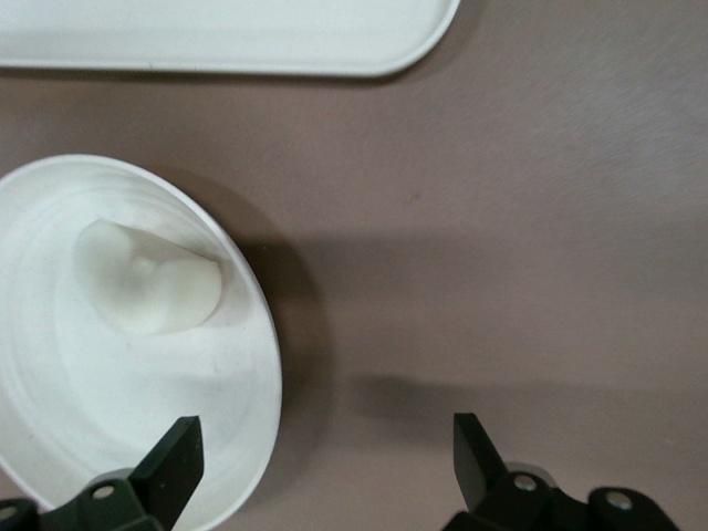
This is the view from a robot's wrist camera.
Q: For this image, determine the depth of the bun at (151, 291).
A: 19.1 cm
Q: Give the depth of point (207, 111) relative to the camera.
A: 20.0 cm
Q: How far does point (683, 204) sit from point (204, 123)?
A: 20.5 cm
Q: Is it the case that point (683, 204) is closer to the camera than point (38, 382)?
A: Yes
